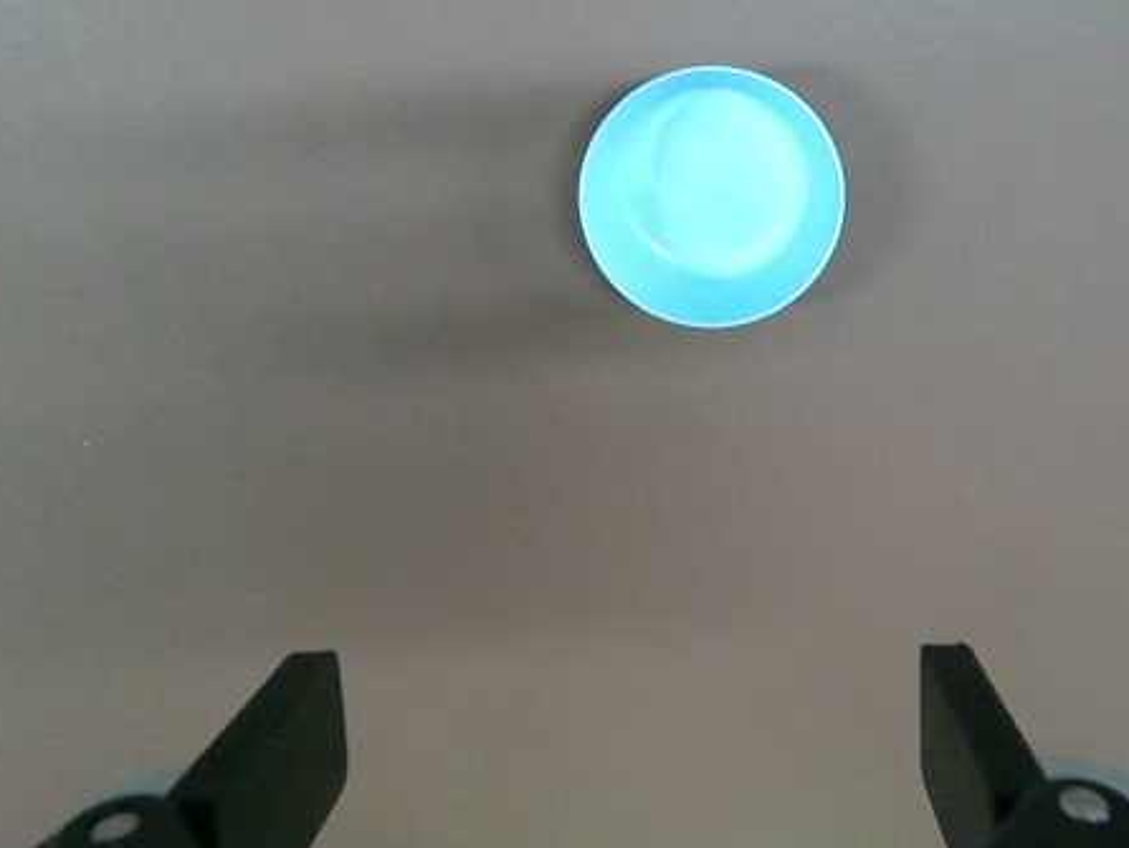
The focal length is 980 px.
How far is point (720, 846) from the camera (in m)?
0.609
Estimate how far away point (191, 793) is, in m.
0.115
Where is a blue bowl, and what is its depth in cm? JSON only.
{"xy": [715, 196], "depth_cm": 48.6}
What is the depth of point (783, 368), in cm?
51.3
